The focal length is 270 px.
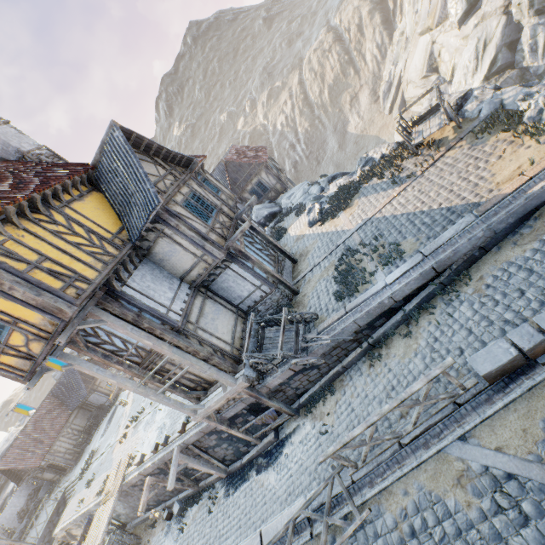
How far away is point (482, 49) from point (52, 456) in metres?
54.3

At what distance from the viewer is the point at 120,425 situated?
23.4m

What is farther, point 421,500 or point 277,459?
point 277,459

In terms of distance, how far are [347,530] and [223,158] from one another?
2440 cm

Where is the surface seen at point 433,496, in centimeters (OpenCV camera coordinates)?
(295, 411, 501)

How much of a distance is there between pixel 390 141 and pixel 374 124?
5.80 meters

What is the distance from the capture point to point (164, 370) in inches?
451

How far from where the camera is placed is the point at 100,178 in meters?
11.0

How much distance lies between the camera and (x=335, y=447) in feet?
18.7

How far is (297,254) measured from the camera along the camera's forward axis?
15.5 m

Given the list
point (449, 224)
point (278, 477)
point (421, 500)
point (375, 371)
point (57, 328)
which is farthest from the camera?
point (278, 477)

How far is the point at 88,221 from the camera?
31.5 feet

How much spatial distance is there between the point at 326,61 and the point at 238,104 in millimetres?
33969

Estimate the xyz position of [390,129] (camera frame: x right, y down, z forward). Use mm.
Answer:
(15446, -18792, 35688)

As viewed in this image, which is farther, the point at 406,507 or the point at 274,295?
the point at 274,295

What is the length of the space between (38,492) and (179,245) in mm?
37325

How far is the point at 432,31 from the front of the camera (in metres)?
29.0

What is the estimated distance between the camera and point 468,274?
7656 mm

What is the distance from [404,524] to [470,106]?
13546mm

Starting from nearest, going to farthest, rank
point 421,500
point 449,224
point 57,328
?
1. point 421,500
2. point 57,328
3. point 449,224

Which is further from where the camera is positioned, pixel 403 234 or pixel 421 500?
pixel 403 234

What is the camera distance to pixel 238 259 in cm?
1188

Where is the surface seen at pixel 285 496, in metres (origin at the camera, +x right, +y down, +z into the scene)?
(0.51, 8.60, 10.48)
